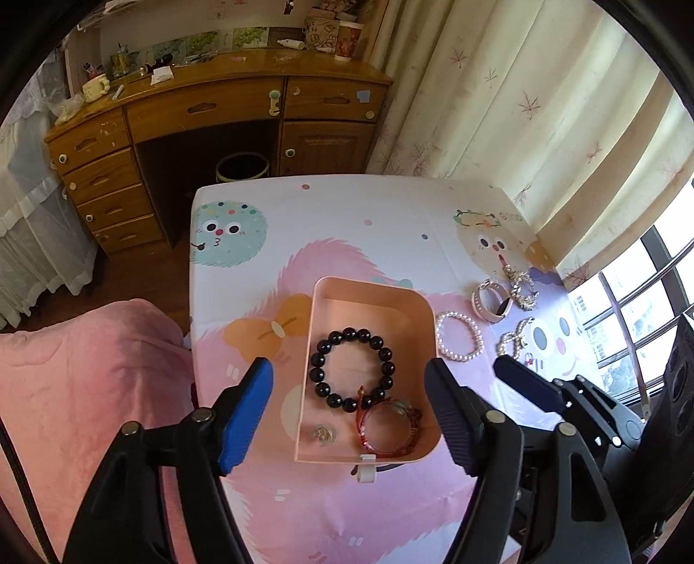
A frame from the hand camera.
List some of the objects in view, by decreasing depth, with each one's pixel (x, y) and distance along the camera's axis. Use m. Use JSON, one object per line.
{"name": "black trash bin", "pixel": [239, 166], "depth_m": 1.035}
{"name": "silver bangle", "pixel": [518, 278], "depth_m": 0.383}
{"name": "silver bangle", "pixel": [505, 308], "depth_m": 0.336}
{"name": "pink plastic tray", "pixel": [404, 319], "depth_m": 0.313}
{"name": "white pearl bracelet", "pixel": [444, 351], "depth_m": 0.302}
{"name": "red bracelet", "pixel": [414, 415], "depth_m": 0.254}

